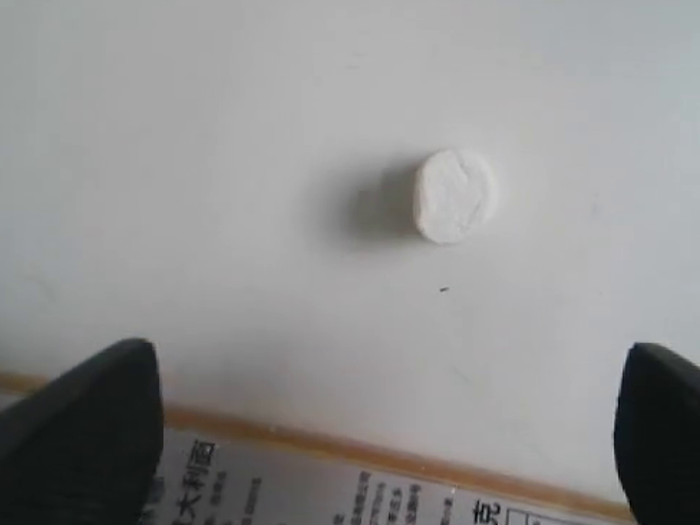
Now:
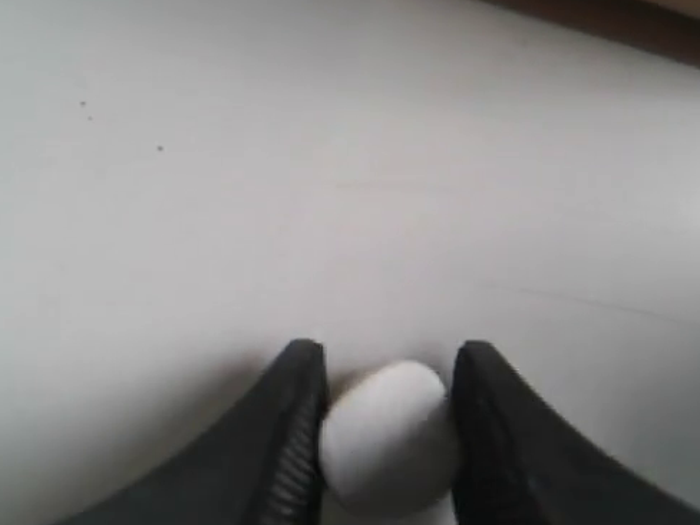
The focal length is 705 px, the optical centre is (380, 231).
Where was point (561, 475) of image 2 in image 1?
on the gripper
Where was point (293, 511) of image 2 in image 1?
on the gripper
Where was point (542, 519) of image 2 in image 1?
on the gripper
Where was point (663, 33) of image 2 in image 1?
out of view
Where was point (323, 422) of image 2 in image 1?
on the gripper
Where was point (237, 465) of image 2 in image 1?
on the gripper
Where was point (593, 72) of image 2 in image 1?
out of view
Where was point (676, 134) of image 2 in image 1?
out of view
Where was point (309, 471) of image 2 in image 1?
on the gripper
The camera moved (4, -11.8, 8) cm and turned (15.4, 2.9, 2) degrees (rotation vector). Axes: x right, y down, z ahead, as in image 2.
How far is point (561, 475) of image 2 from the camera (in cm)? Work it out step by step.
Same point in image 1: it moves with the camera, so can't triangulate
Depth ≈ 7.5 cm
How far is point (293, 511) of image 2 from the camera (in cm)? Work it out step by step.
Same point in image 1: it moves with the camera, so can't triangulate
Depth ≈ 8.8 cm
